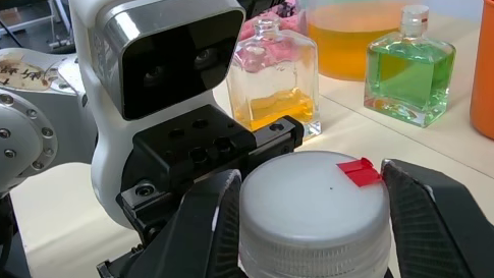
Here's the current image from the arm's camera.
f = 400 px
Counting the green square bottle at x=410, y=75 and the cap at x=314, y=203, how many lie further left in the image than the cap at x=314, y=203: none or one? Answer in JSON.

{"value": "none"}

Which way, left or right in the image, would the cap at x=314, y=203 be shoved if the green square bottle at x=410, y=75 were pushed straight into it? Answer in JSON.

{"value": "left"}

